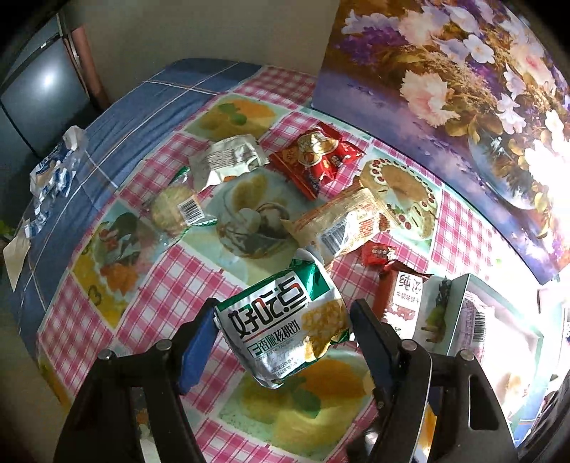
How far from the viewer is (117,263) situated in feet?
0.62

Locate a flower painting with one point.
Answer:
(445, 89)

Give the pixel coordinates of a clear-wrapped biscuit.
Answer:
(175, 210)

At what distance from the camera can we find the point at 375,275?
19.9 centimetres

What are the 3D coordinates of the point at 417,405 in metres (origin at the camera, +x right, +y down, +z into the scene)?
(0.038, 0.046, 0.041)

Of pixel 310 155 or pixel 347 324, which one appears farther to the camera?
pixel 310 155

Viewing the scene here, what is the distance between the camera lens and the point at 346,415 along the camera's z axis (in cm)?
14.9

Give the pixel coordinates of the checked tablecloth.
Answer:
[171,285]

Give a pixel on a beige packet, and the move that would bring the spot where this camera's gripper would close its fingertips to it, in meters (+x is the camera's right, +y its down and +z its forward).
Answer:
(342, 224), offset (0.048, -0.051, 0.044)

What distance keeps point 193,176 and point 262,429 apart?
0.876ft

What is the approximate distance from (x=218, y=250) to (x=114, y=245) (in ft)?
0.44

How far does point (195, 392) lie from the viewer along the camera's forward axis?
151mm

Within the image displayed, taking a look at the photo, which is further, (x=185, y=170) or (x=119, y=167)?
(x=119, y=167)

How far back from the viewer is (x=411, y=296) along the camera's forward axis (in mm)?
168

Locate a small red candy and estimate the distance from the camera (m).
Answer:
[379, 253], 0.193 m

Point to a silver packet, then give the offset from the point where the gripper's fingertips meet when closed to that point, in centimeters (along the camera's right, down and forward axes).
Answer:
[228,160], offset (-6.0, -12.6, 8.9)

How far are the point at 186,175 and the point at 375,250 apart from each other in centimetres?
21.1

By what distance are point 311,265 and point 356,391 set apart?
0.14 m

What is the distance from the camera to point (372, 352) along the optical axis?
80mm

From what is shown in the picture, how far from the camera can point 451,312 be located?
0.17 m

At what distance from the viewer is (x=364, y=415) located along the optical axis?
0.487 ft

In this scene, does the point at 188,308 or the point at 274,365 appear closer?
the point at 274,365

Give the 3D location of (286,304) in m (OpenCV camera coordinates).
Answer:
(0.001, 0.030, 0.108)
